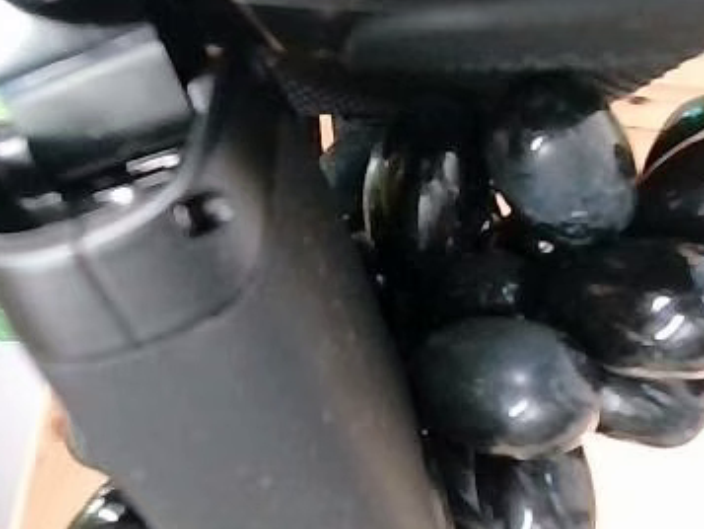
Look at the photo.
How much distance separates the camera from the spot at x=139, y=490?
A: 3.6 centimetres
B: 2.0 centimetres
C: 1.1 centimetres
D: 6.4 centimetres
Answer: D
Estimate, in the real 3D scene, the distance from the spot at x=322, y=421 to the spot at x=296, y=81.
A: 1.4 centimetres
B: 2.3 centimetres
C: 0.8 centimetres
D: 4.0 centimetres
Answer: D
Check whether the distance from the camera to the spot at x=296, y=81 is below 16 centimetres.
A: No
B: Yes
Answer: B
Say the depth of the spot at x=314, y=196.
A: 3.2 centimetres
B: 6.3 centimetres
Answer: B
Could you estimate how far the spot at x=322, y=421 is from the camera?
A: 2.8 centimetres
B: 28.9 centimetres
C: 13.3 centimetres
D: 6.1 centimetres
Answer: D
